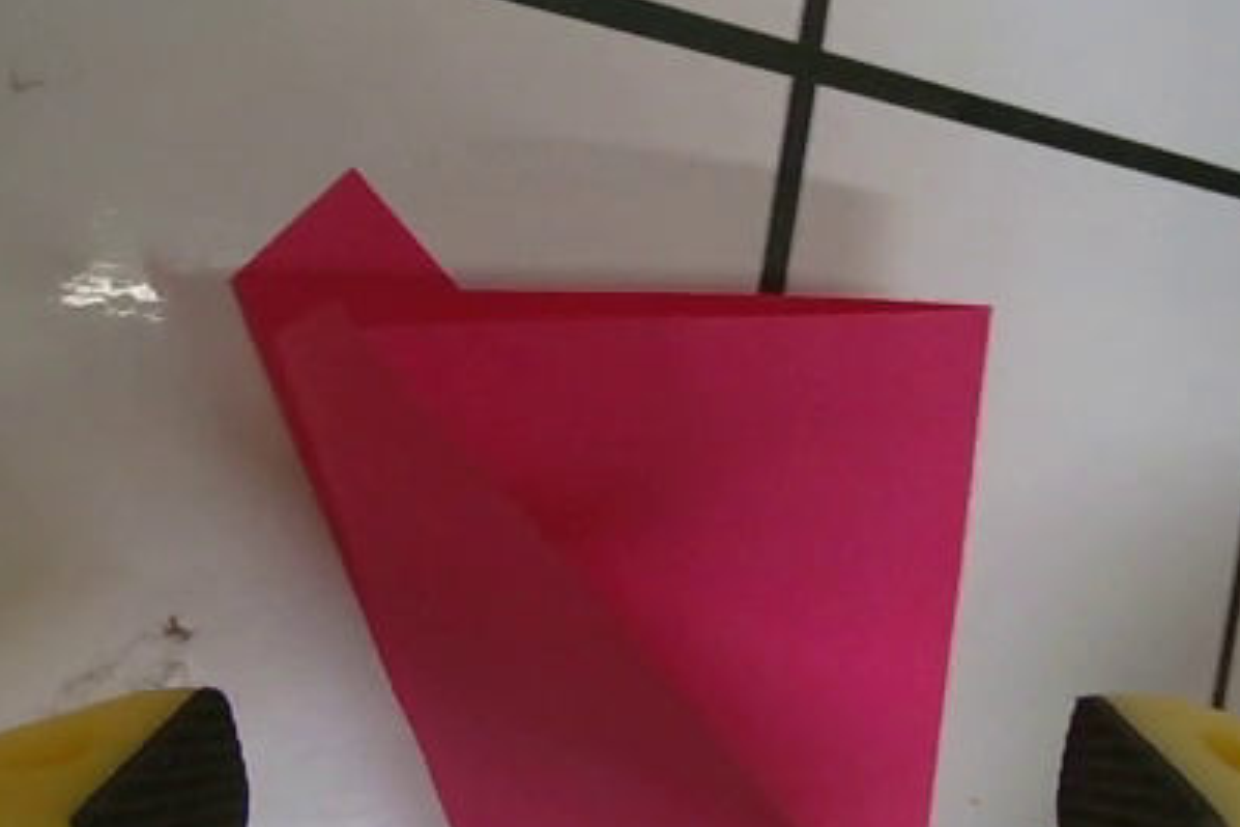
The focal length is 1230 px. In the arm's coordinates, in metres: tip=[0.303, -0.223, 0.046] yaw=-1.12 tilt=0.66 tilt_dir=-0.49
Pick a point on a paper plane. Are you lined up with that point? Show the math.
Paper plane: at (700, 511)
Spot straight below the gripper: (510, 644)
Error right in the picture ~ 0.024 m
Error up in the picture ~ 0.008 m
Picture right, in the arm's axes = (cos(yaw), sin(yaw)) = (cos(-1.12), sin(-1.12)) = (0.436, -0.900)
Picture up, in the arm's axes = (-sin(yaw), cos(yaw)) = (0.900, 0.436)
Move = error right * picture right + error up * picture up = 0.024 * (0.436, -0.900) + 0.008 * (0.900, 0.436) = (0.018, -0.018) m
New position = tip + move = (0.303, -0.223) + (0.018, -0.018) = (0.321, -0.241) m
Length of the move = sqrt(0.018**2 + (-0.018)**2) = 0.025 m
Lined up (within 0.02 m)? 0.025 >= 0.02, so no
